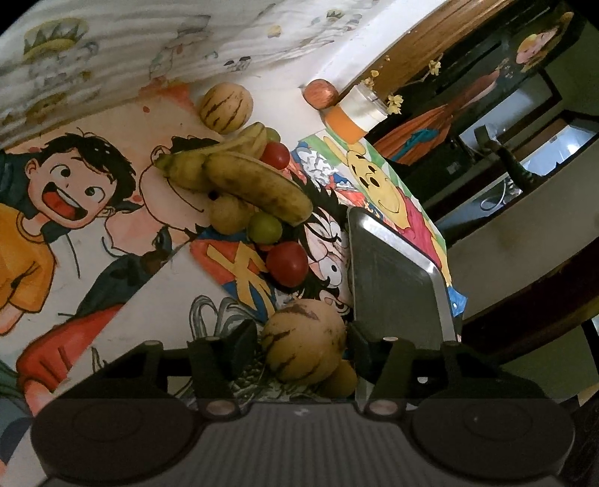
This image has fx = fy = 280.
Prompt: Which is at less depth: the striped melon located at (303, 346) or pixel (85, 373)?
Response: pixel (85, 373)

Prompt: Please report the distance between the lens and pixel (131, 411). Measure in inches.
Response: 1.9

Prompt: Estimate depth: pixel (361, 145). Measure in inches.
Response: 20.9

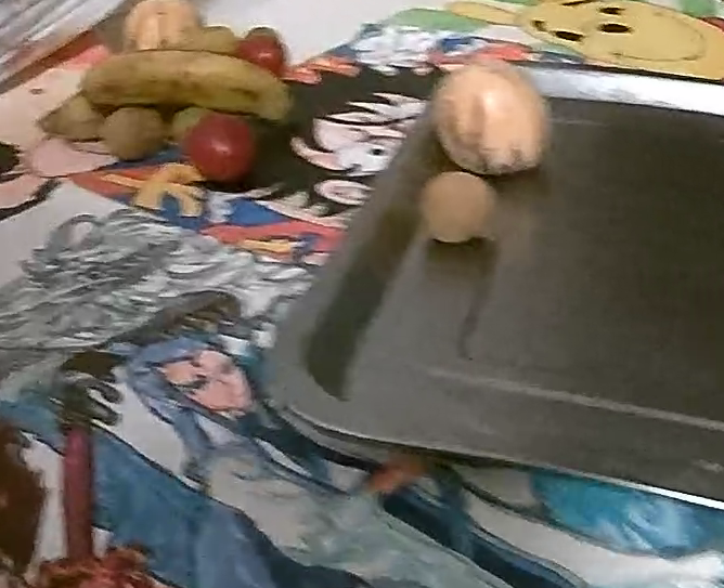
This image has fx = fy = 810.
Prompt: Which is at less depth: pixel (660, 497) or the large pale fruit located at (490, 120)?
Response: pixel (660, 497)

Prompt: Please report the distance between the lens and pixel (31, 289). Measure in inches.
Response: 11.5

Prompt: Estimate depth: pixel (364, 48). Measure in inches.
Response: 20.0

